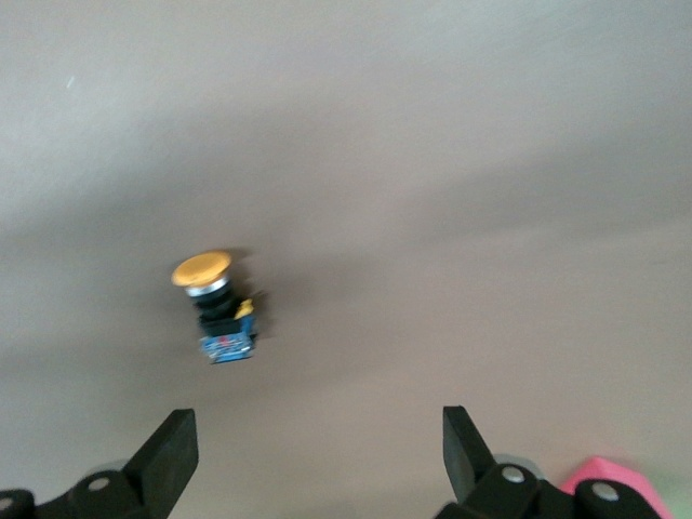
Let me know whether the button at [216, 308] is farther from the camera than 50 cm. No
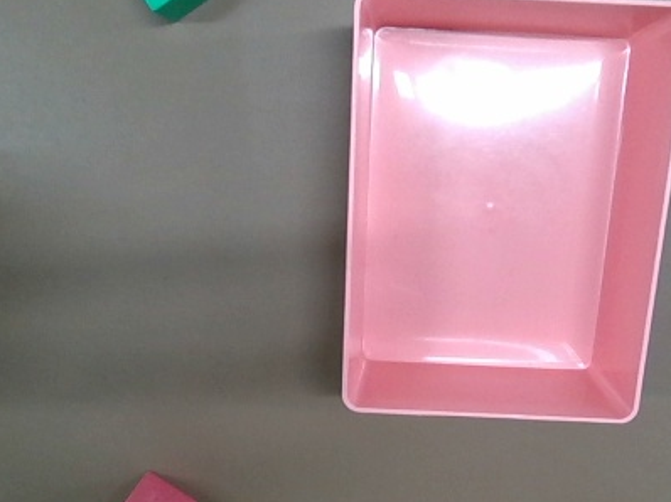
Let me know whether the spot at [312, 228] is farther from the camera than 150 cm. No
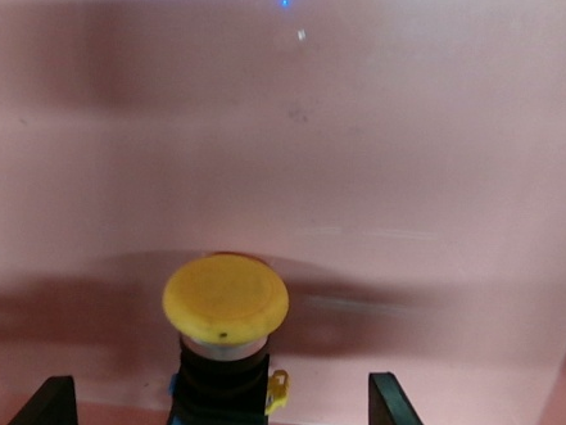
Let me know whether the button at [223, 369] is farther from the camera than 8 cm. Yes
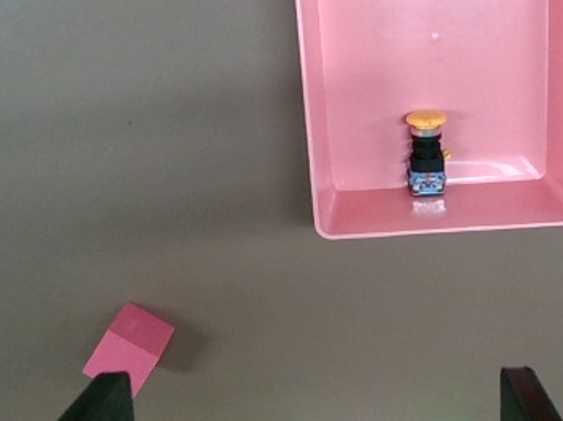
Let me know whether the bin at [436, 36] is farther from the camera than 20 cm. Yes
